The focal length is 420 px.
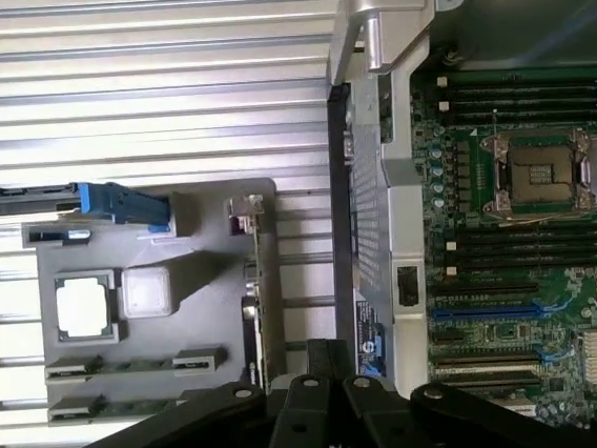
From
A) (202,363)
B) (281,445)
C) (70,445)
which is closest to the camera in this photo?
(281,445)

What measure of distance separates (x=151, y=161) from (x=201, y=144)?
1.90 inches

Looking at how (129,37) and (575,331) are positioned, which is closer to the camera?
(575,331)

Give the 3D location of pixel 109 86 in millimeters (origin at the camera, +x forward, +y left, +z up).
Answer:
(380, 175, 127)

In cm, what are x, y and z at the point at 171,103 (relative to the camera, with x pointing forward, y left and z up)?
(38.0, 11.7, 11.1)

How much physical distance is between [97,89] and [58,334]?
22.4 centimetres

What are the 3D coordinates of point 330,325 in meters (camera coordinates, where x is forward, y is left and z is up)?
(0.377, -0.029, -0.092)

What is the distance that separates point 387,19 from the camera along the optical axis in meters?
0.209

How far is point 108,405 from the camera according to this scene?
36.6 centimetres

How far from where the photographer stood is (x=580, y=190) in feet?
1.160

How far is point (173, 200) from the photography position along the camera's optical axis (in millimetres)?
332

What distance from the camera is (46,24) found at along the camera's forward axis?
1.251ft

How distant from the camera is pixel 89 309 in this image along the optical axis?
1.161 ft

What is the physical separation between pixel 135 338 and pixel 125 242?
0.086 m

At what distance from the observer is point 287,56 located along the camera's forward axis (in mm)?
379

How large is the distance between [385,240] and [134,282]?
0.460ft

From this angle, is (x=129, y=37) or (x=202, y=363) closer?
(x=202, y=363)

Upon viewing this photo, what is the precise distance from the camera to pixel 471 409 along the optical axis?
94 mm

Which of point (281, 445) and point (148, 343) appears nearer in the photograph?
point (281, 445)

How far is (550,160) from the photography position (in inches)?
13.95

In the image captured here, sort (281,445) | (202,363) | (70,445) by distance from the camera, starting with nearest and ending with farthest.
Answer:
(281,445)
(202,363)
(70,445)

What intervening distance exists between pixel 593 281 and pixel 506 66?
0.200m

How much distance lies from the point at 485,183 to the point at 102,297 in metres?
0.344
